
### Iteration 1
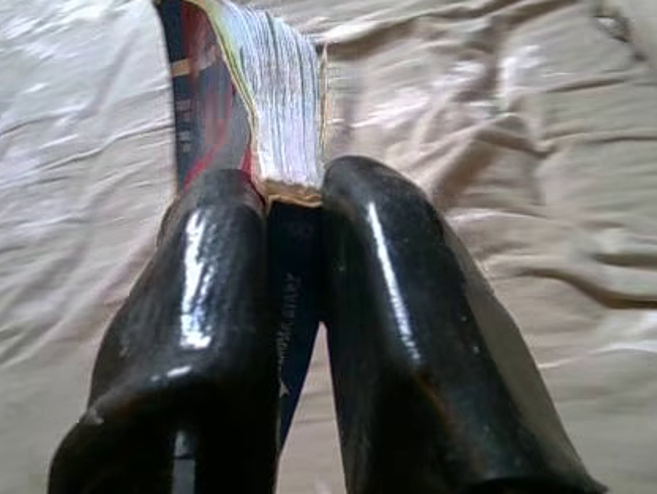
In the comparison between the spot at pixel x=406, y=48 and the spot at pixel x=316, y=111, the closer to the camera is the spot at pixel x=316, y=111.
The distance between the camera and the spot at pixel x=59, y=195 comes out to 645 mm.
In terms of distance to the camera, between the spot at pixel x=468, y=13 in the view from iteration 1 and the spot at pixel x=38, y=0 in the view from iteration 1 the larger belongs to the spot at pixel x=38, y=0 in the view from iteration 1.
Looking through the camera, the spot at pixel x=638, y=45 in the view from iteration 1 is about 605 mm away.

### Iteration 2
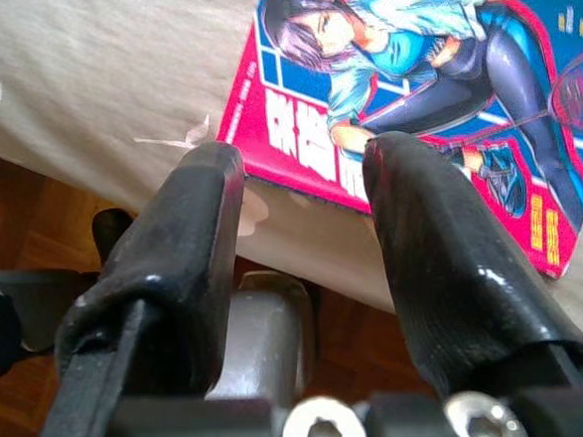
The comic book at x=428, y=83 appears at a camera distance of 218 mm.
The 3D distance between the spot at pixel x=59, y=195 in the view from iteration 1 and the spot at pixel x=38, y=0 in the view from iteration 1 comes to 464 mm.

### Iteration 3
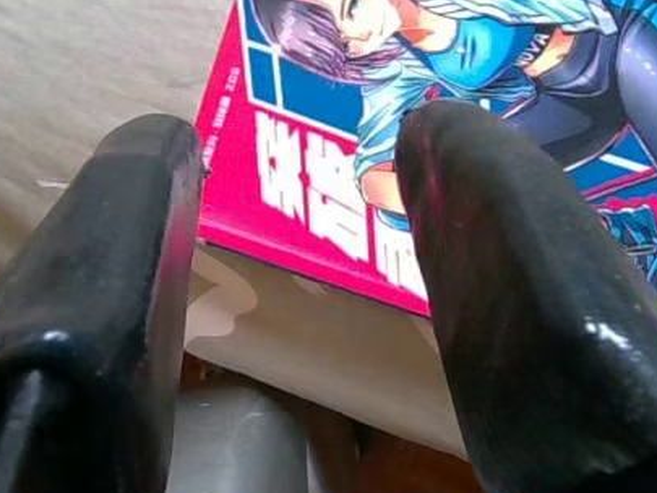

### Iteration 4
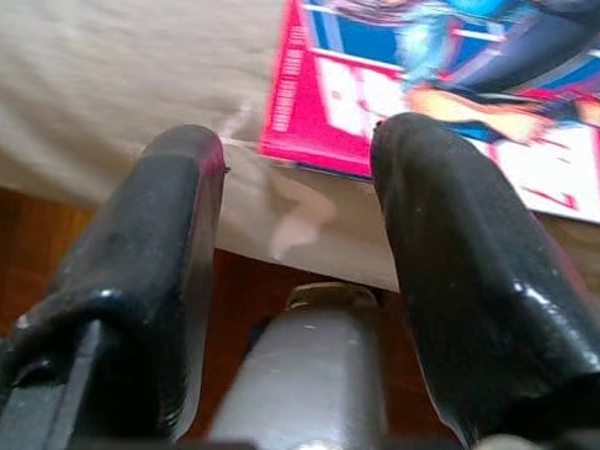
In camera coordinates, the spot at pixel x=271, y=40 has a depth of 232 mm.
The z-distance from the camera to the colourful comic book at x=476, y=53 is 222 mm.
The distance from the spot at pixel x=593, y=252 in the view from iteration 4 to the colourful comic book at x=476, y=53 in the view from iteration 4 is 109 mm.

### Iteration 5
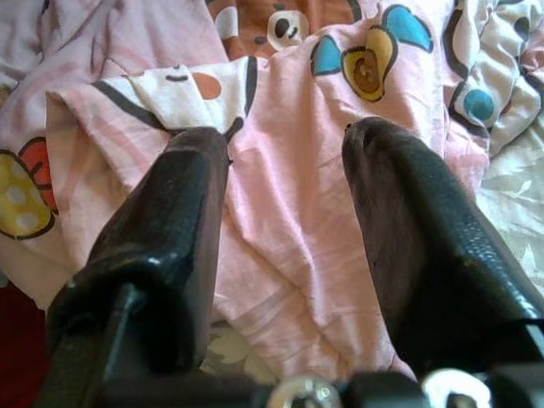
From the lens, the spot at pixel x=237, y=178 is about 302 mm away.
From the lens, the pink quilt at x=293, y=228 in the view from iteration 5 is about 291 mm away.

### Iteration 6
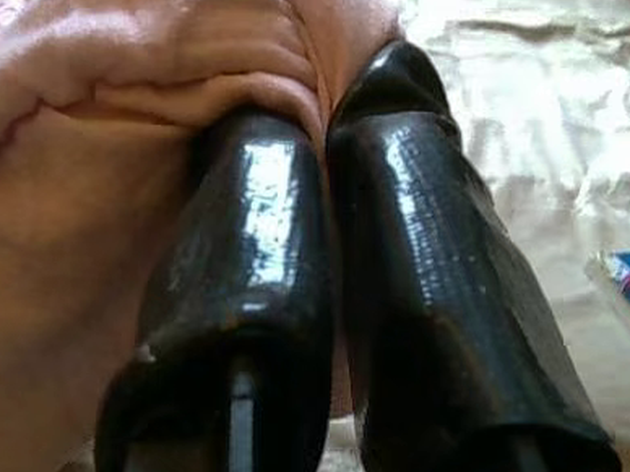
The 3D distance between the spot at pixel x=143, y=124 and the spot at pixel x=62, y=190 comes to 15 mm.
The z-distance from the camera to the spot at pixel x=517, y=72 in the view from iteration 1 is 645 mm.
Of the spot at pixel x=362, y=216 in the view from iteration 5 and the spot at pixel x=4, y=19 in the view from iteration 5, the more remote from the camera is the spot at pixel x=4, y=19 in the view from iteration 5.
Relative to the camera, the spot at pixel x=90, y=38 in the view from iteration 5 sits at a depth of 345 mm.
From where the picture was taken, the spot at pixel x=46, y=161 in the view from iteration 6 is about 84 mm away.
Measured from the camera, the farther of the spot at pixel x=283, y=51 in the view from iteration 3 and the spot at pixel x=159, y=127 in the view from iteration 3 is the spot at pixel x=283, y=51 in the view from iteration 3.
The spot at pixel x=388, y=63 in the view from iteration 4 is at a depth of 227 mm.
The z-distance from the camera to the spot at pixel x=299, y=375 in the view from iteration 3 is 265 mm.
